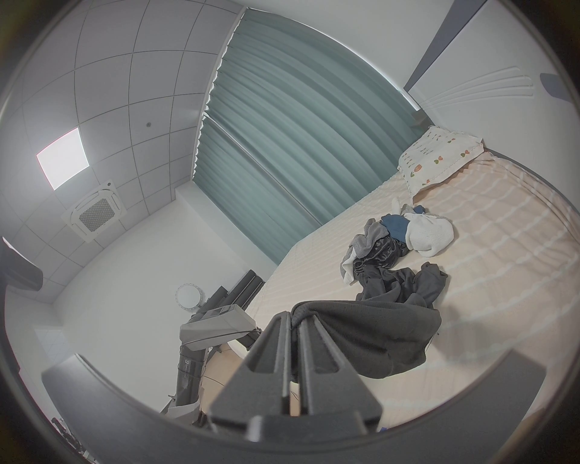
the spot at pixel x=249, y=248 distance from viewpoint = 3.253 meters
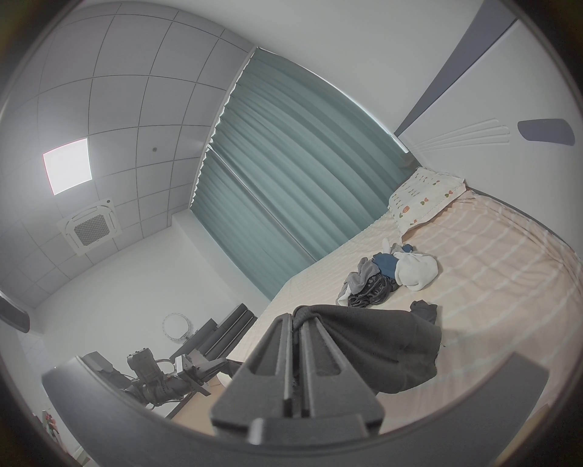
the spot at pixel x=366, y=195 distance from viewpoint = 1.584 meters
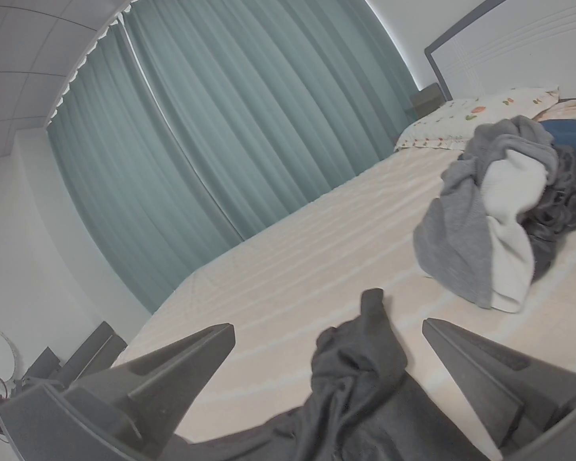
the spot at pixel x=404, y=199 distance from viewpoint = 0.458 meters
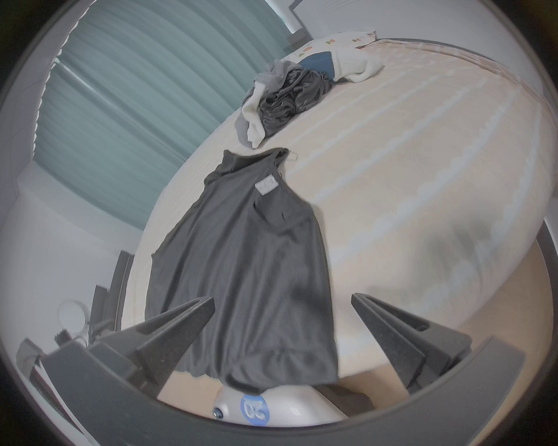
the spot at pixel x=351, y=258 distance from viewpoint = 0.129 meters
